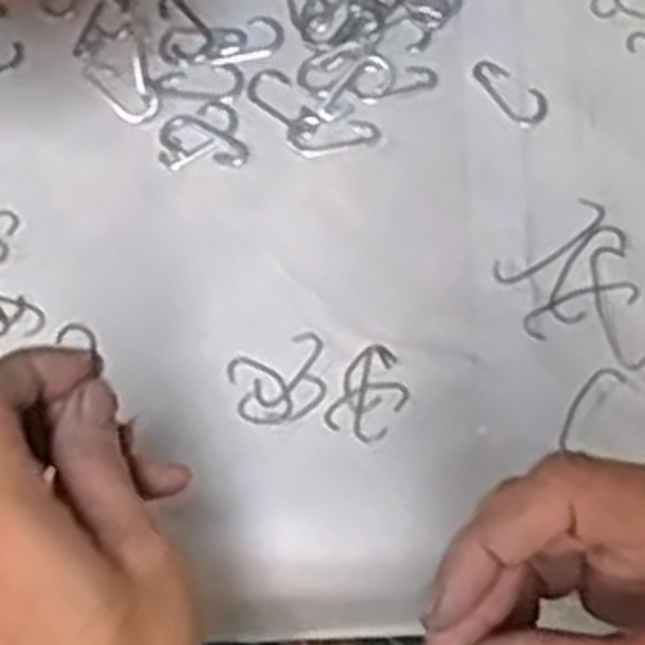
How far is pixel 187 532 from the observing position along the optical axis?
464 mm

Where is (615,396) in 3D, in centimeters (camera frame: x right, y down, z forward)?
(11.2, 2.9, 45.8)

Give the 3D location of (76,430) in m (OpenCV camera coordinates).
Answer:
(-0.066, 0.030, 0.348)

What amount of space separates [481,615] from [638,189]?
25.1 cm

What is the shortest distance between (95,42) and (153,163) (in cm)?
6.3

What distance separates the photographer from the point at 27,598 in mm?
305

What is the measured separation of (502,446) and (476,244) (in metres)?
0.081

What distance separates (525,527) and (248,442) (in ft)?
0.719

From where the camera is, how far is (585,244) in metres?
0.476

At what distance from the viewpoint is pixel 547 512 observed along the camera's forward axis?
0.261 m

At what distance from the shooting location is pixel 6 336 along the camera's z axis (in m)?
0.494

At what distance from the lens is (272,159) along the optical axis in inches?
19.84

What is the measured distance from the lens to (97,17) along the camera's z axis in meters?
0.531

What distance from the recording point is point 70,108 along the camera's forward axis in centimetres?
52.1

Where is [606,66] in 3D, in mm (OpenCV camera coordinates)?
(119, -108, 499)

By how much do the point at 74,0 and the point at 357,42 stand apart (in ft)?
0.404

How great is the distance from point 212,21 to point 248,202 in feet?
0.283

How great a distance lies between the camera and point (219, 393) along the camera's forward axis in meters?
0.476
